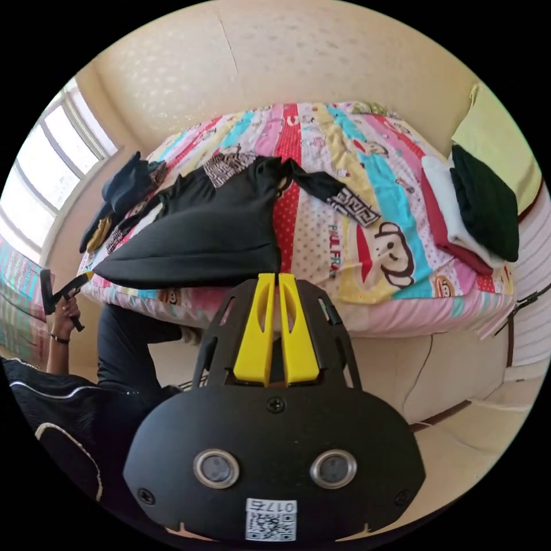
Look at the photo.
Operator: Range to point (212, 299)? (in inches)
Robot: 12.2 in.
Operator: camera to point (322, 329) distance pls
(in inches)
Robot: 3.0 in.
Operator: Which has more distance from the camera: point (392, 393) or point (225, 158)?
Robot: Point (392, 393).
Operator: What is the range offset of point (177, 156) behind point (365, 293)? (in inches)
Robot: 16.9 in.
Operator: Guess how far point (394, 216) is from the lens. (in inches)
Robot: 13.0 in.
Operator: How far is point (212, 299) away from point (322, 329)? (in inches)
Robot: 10.9 in.
Operator: Compute the norm of the vector from point (392, 393) to point (225, 158). (in inches)
Robot: 56.3 in.
Operator: Any idea how far point (177, 156) is from point (394, 216)? (in inches)
Robot: 45.0 in.
